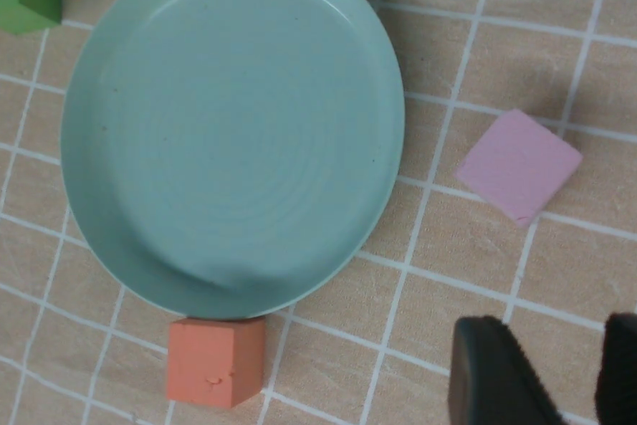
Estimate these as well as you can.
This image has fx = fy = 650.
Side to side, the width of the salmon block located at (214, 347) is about 47 mm.
